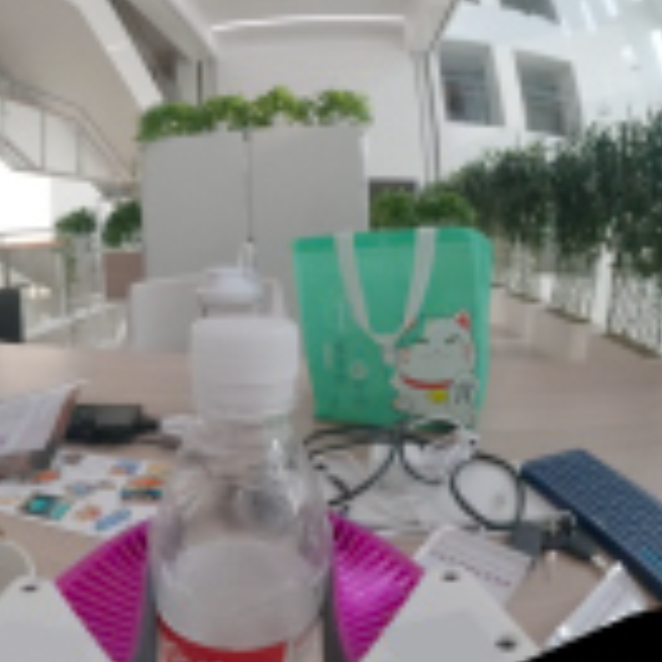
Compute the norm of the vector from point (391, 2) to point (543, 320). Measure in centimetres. 573.5
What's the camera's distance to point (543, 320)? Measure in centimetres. 334.5
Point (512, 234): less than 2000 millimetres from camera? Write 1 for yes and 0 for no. 0
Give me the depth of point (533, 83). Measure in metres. 5.644
